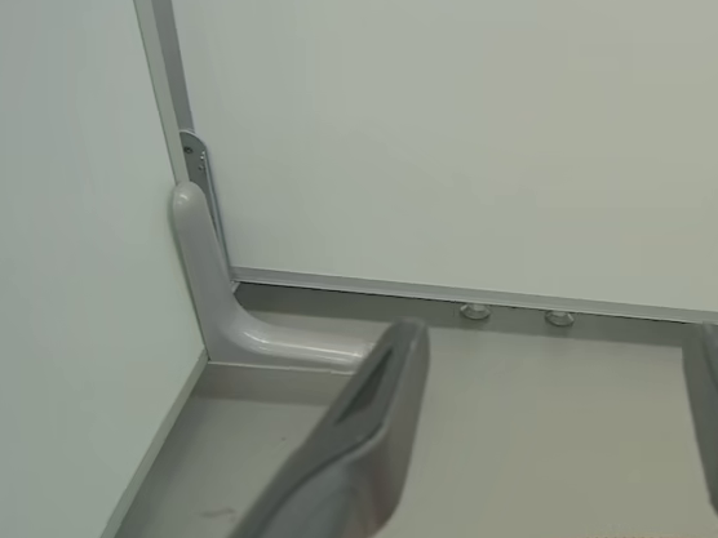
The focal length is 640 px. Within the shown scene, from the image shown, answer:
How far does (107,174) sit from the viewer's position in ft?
1.569

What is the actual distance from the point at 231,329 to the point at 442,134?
27.5 centimetres

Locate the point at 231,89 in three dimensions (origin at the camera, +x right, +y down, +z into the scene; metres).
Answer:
(-0.112, -0.168, 0.646)

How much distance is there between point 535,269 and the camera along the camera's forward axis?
69.8cm

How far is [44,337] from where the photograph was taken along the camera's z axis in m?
0.428

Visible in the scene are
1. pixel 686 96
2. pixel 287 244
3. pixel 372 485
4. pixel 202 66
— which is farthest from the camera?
pixel 287 244

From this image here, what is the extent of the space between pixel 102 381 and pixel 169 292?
10.9 centimetres

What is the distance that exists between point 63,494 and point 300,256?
35.5cm

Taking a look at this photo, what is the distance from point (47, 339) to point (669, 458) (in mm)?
566

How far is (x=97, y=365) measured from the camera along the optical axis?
0.487m

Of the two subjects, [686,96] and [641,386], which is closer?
[686,96]

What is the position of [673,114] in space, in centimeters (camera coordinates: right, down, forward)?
(30.1, -15.6, 56.3)

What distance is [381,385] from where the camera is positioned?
0.302ft

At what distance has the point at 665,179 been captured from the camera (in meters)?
0.603

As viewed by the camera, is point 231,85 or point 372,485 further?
point 231,85

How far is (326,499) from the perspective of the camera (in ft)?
0.246

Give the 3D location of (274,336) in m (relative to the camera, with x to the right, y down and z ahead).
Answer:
(-0.078, 0.065, 0.652)

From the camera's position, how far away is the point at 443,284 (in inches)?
28.95

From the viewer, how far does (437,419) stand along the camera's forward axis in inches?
26.76

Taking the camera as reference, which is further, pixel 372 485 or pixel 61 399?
pixel 61 399

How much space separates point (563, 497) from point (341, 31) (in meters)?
0.488

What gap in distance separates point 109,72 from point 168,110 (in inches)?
3.30

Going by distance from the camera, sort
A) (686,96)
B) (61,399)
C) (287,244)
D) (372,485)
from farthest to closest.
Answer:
1. (287,244)
2. (686,96)
3. (61,399)
4. (372,485)
